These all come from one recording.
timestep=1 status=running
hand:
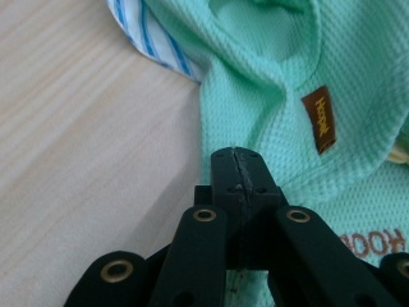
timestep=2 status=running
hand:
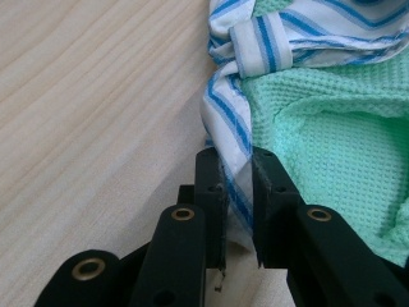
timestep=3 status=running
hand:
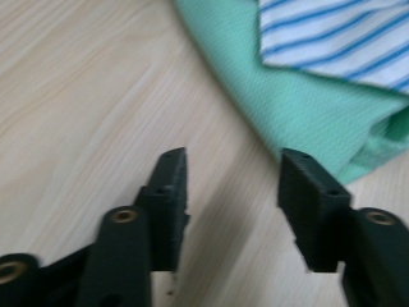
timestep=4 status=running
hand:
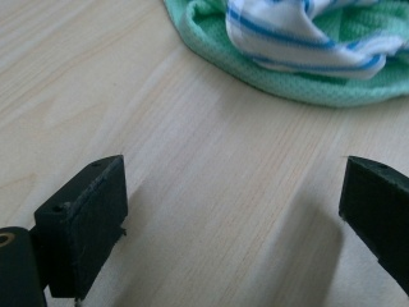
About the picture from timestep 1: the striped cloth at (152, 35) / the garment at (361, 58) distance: 4.1in
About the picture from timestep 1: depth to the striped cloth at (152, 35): 5.7in
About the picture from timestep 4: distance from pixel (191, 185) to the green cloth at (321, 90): 2.8in
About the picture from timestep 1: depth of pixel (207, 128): 4.5in
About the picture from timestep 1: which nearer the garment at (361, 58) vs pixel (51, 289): Pixel (51, 289)
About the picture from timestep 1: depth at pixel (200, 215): 2.9in
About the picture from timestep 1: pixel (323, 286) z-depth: 1.9in
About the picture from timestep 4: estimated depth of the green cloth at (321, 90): 4.8in
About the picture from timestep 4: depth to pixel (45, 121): 4.8in
